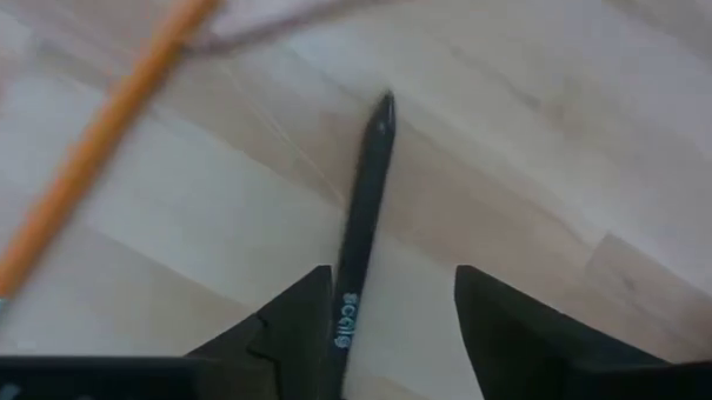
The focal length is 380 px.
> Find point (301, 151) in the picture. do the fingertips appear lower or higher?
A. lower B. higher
A
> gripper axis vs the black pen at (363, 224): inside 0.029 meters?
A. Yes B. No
A
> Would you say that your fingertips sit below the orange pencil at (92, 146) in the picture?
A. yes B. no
A
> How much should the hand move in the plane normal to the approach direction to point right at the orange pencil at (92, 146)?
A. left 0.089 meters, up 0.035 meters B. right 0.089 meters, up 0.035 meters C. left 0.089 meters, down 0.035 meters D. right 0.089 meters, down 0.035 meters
A
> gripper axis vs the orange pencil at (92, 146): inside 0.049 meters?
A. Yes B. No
B
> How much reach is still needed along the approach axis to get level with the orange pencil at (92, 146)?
0.016 meters
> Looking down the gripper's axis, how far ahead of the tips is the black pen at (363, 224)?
0.020 meters
